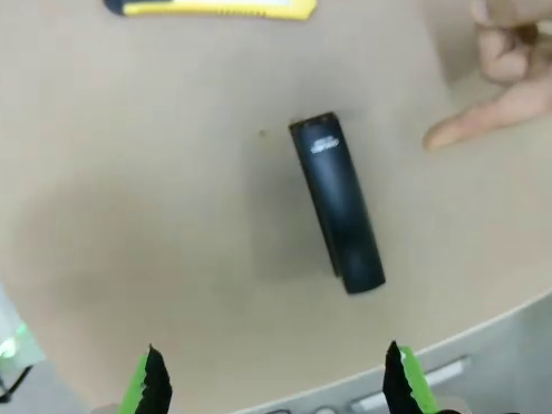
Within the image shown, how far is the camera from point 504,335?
1.29 metres

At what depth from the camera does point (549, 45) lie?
18.1 cm

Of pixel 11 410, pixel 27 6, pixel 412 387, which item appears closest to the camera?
pixel 412 387

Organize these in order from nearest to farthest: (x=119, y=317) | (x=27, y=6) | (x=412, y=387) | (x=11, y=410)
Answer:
(x=412, y=387)
(x=27, y=6)
(x=119, y=317)
(x=11, y=410)

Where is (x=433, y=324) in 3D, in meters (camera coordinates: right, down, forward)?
(0.139, 0.101, 0.327)

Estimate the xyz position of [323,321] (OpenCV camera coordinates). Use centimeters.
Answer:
(4.0, 9.4, 32.1)

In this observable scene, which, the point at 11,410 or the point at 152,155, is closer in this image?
the point at 152,155

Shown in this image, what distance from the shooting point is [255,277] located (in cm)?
30.7

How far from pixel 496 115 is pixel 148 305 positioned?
0.28 meters

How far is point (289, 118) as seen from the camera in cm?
27.6

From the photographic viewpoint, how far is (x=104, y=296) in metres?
0.31

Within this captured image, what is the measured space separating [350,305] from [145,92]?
0.745 ft

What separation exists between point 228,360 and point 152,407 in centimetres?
22.6

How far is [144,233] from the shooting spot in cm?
29.4

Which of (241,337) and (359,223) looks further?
(241,337)

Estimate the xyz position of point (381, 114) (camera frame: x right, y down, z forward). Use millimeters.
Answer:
(75, -67, 277)

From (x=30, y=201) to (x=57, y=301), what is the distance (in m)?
0.09

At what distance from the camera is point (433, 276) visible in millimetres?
313

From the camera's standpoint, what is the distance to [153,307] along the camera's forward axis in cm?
31.1

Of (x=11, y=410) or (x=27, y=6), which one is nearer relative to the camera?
(x=27, y=6)

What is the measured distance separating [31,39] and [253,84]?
17.6 centimetres

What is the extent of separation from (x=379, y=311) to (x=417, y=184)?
4.33 inches

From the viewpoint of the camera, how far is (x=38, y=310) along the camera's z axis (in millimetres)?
308
